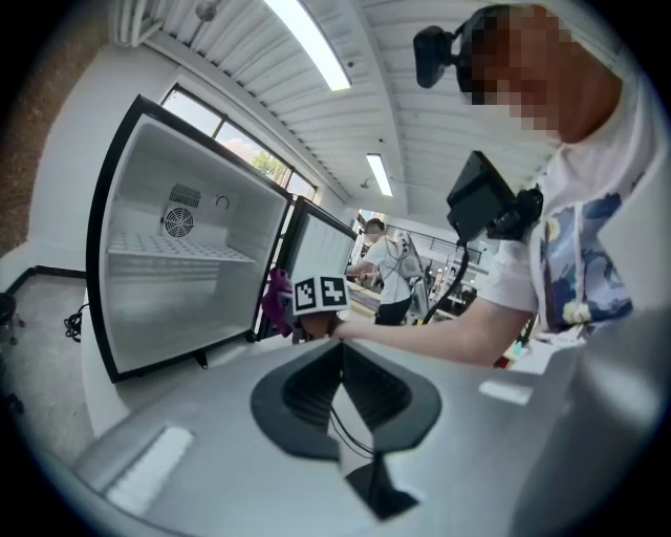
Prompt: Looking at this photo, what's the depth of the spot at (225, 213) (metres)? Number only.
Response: 0.41

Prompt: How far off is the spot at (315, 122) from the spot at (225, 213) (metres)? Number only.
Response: 2.41

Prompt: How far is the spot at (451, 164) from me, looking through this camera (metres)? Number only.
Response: 1.72

